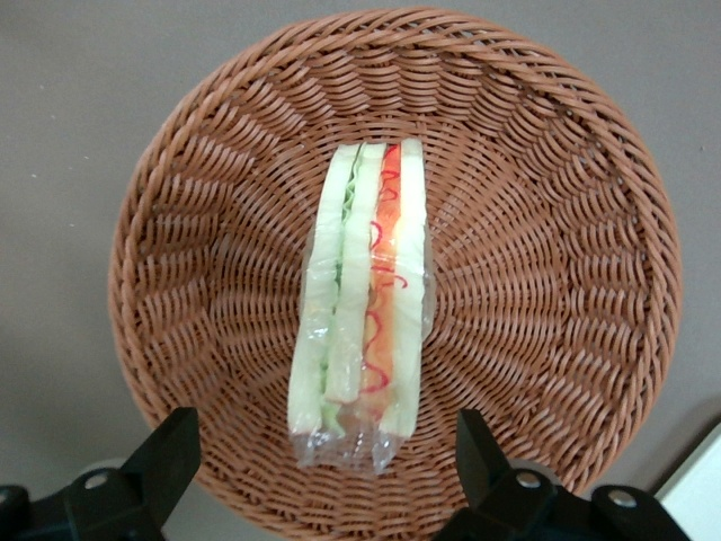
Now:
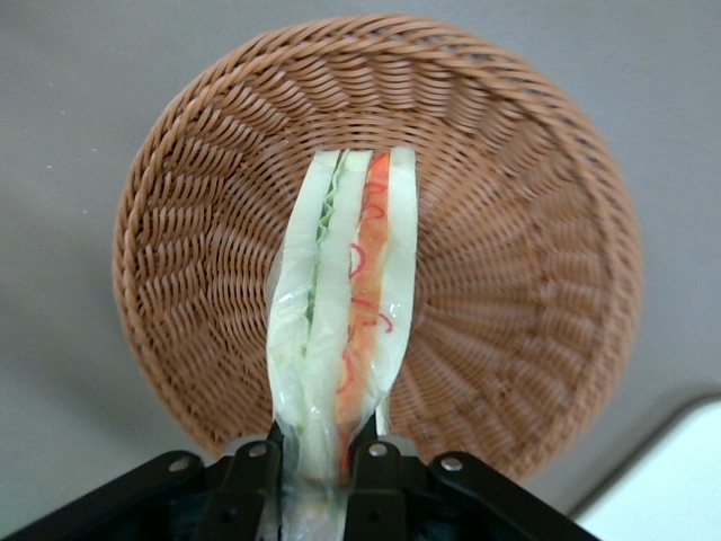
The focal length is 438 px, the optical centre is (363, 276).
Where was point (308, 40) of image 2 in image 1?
[336, 33]
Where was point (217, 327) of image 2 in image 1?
[220, 350]
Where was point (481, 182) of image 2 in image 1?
[506, 186]
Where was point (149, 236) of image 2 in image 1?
[152, 244]
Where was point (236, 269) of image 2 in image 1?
[243, 284]
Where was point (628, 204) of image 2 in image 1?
[664, 200]
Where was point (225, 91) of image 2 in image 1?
[246, 86]
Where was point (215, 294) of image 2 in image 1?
[219, 313]
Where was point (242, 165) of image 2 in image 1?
[254, 171]
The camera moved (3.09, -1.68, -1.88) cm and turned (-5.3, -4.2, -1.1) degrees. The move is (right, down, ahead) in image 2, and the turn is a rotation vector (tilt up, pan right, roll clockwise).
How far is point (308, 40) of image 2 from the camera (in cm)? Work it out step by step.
In image 1: (336, 33)
Lens distortion: small
Without the rotation = (336, 33) rotated by (5.3, 4.2, 1.1) degrees = (373, -23)
Shift in x = 373 - 308 = 65 px
Pixels from centre = 373 - 363 = 10 px
Depth = (focal length · move right - pixels from centre · move ahead) / shift = (438 · 3.09 - 10 · (-1.88)) / 65 = (1353.42 - (-18.8)) / 65 = 1372.22 / 65 = 21.1 cm
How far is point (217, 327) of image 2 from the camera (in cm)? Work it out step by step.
In image 1: (220, 350)
Lens distortion: small
Without the rotation = (220, 350) rotated by (5.3, 4.2, 1.1) degrees = (255, 305)
Shift in x = 255 - 217 = 38 px
Pixels from centre = 255 - 363 = -108 px
Depth = (focal length · move right - pixels from centre · move ahead) / shift = (438 · 3.09 - (-108) · (-1.88)) / 38 = (1353.42 - 203.04) / 38 = 1150.38 / 38 = 30.3 cm
